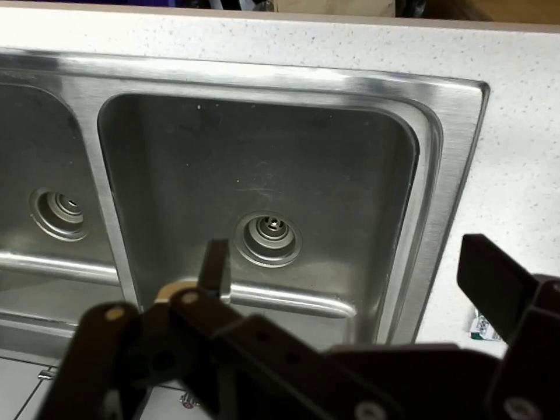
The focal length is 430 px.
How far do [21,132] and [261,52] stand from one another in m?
0.343

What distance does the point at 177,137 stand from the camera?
0.518 m

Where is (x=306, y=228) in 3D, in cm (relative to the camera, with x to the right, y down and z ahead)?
(3.7, 2.6, 59.8)

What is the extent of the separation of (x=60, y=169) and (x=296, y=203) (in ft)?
1.031

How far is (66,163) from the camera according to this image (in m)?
0.547

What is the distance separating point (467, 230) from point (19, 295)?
2.315 feet

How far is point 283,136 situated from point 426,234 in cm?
19.2

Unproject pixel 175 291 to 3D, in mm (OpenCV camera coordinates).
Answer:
(-29, 23, 118)

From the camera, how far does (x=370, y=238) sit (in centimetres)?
56.4

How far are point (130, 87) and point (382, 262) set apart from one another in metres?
0.355

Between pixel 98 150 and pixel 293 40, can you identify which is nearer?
pixel 293 40

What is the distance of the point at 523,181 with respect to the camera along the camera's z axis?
0.424 metres

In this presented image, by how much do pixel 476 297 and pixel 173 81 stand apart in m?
0.350

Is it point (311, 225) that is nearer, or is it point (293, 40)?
point (293, 40)

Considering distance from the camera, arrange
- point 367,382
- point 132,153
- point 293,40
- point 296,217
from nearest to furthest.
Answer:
point 367,382
point 293,40
point 132,153
point 296,217

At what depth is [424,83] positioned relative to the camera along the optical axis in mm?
379

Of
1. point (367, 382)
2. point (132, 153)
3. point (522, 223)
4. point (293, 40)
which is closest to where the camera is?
point (367, 382)

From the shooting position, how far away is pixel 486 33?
35.6 cm

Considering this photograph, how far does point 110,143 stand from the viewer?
18.66 inches

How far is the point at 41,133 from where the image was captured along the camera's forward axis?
524mm

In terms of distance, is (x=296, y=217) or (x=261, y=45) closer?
(x=261, y=45)

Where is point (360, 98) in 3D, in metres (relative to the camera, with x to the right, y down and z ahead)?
(0.074, -0.102, 0.396)

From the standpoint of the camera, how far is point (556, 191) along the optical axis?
425 millimetres
